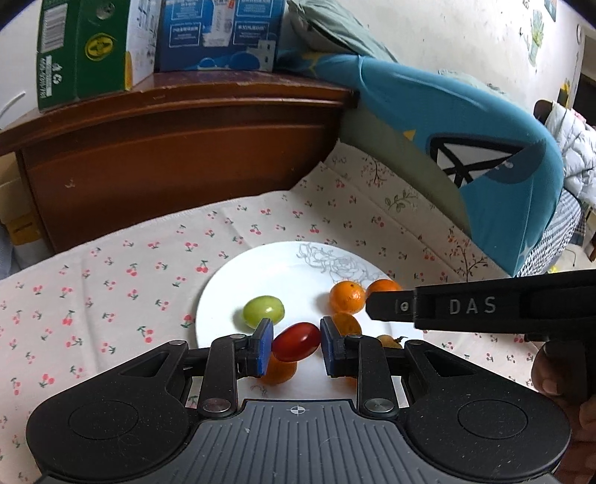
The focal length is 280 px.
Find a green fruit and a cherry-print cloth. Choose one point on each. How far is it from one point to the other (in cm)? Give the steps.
Green fruit: pixel (263, 306), depth ~ 22.2 cm
Cherry-print cloth: pixel (121, 295), depth ~ 22.9 cm
Gap in the image plane ~ 14.4 cm
Depth gap = 22.9 - 22.2 = 0.7 cm
Straight-line distance = sqrt(gap in the image plane**2 + depth gap**2) = sqrt(14.4**2 + 0.7**2) = 14.4 cm
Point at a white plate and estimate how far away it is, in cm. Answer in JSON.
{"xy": [298, 273], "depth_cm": 28.8}
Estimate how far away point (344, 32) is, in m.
0.352
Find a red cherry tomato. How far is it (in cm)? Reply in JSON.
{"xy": [298, 340], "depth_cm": 14.2}
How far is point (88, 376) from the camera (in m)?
0.163
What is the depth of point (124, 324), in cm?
20.7
